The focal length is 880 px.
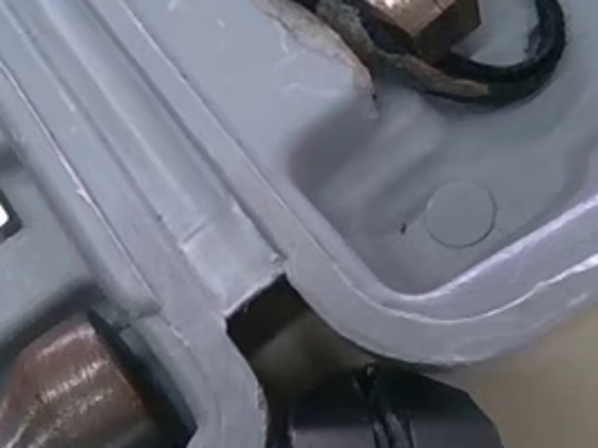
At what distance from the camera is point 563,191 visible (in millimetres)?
98

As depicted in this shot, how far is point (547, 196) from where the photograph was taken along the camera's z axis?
0.322 ft

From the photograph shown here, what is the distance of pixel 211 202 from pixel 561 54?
4.4 centimetres

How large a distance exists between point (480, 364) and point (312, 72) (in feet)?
0.131

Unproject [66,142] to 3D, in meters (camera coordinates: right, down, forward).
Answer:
(-0.027, -0.009, 0.102)

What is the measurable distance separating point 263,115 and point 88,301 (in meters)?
0.029

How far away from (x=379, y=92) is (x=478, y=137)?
0.041 ft

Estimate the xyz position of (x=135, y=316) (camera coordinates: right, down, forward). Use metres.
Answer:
(-0.017, 0.010, 0.092)

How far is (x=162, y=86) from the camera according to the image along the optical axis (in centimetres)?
10.3

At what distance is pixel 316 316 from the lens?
0.297ft

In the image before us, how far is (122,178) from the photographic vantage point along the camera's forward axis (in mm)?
98

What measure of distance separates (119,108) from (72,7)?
0.69 inches

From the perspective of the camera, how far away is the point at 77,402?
0.091 metres

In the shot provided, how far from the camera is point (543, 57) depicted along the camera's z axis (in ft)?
0.337

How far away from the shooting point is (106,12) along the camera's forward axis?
110mm

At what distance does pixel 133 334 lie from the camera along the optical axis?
9.7cm

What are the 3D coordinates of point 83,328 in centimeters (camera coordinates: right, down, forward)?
(-2.3, 1.1, 9.4)
